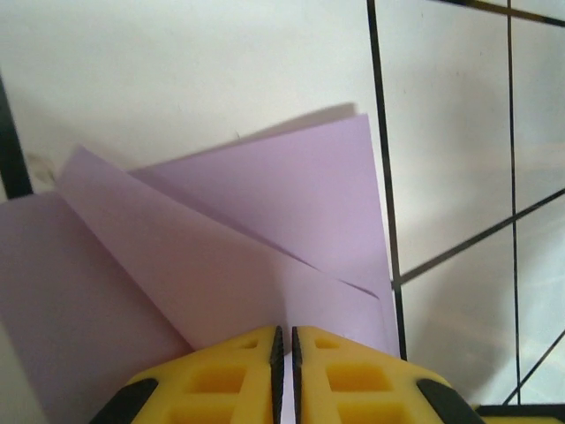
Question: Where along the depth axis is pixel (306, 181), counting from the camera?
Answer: Measured from the camera, pixel (306, 181) is 10 cm away.

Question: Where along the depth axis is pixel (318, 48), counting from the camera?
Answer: Measured from the camera, pixel (318, 48) is 10 cm away.

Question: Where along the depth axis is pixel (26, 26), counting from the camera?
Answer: Measured from the camera, pixel (26, 26) is 6 cm away.

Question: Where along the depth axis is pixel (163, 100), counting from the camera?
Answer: Measured from the camera, pixel (163, 100) is 7 cm away.

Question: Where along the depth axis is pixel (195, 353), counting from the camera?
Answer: Measured from the camera, pixel (195, 353) is 7 cm away.

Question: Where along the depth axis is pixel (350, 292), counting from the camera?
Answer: Measured from the camera, pixel (350, 292) is 11 cm away.

